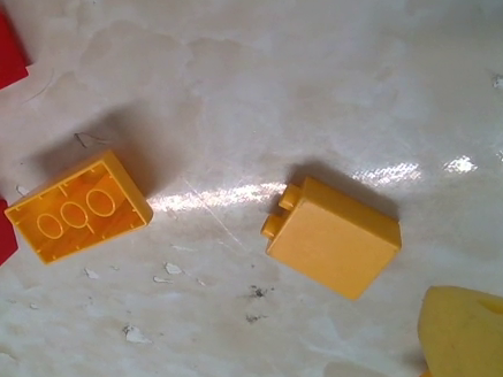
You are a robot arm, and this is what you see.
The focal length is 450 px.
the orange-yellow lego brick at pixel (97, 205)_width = 3.1 centimetres
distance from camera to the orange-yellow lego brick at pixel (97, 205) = 18.3 centimetres
